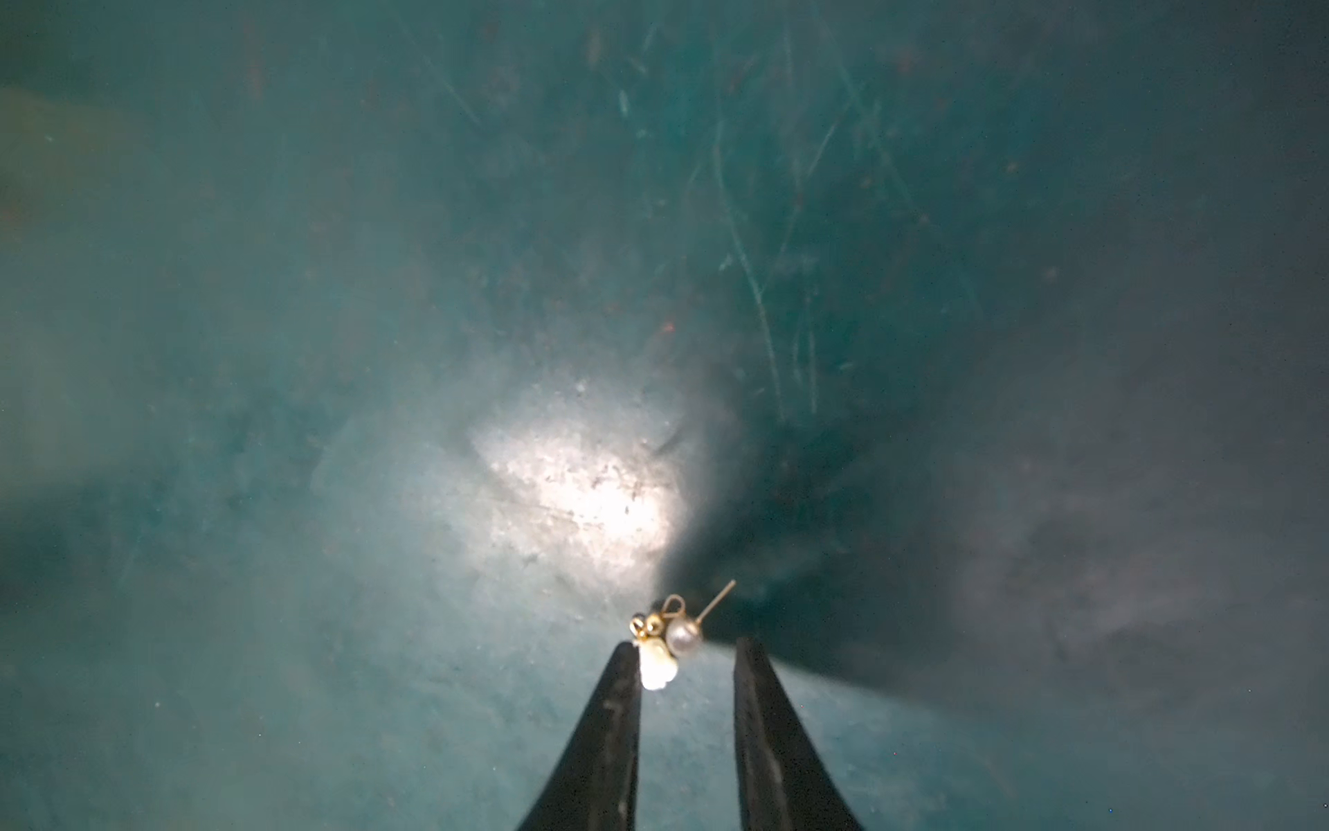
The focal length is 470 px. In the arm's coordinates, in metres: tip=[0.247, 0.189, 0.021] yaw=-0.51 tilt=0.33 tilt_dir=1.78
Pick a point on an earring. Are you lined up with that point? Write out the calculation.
Earring: pixel (666, 633)
Going straight down, the gripper lands at: (700, 639)
Gap right in the image ≈ -0.008 m
Gap up in the image ≈ 0.001 m
Image right, in the arm's axes = (cos(yaw), sin(yaw)) = (cos(-0.51), sin(-0.51)) = (0.873, -0.488)
Image up, in the arm's axes = (-sin(yaw), cos(yaw)) = (0.488, 0.873)
Move = gap right × image right + gap up × image up = -0.008 × (0.873, -0.488) + 0.001 × (0.488, 0.873) = (-0.006, 0.005) m
Goal = tip + move = (0.247, 0.189) + (-0.006, 0.005) = (0.241, 0.194) m
Distance to move = √((-0.006)² + 0.005²) = 0.008 m
Lined up (within 0.02 m)? 0.008 < 0.02, so yes
